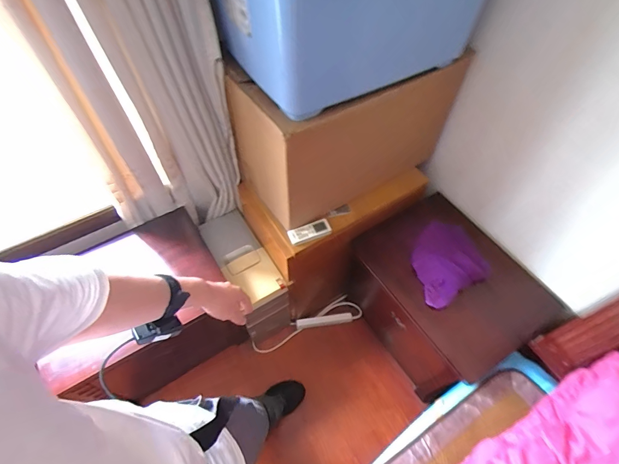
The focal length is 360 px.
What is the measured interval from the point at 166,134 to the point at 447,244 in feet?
3.029

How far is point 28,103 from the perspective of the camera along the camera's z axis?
735mm

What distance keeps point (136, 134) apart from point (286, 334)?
0.900m

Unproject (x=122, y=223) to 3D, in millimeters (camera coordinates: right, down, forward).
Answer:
(-599, -27, 1140)

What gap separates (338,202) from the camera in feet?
3.521

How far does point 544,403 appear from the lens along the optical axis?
0.854 metres

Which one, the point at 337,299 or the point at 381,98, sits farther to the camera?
the point at 337,299

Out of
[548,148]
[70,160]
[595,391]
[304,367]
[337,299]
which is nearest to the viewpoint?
[595,391]

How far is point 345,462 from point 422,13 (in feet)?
4.530

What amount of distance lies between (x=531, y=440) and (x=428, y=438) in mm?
282

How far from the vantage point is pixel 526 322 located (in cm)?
113.6

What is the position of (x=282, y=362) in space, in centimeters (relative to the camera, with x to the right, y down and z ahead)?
(-10.4, 49.8, 135.9)

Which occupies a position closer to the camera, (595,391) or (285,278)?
(595,391)

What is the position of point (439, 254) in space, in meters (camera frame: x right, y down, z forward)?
(0.405, 0.069, 1.110)

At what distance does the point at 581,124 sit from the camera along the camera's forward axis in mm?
975

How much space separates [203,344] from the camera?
122.0cm

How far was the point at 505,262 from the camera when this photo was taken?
3.901 ft

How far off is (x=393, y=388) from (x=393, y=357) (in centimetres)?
10.6

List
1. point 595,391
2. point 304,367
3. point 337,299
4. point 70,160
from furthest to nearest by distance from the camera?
point 337,299 > point 304,367 > point 70,160 > point 595,391

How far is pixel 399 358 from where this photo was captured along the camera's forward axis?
1300 mm

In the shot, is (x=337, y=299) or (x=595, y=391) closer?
(x=595, y=391)

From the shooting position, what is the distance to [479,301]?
3.963 feet

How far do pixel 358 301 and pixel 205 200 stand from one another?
0.753 metres
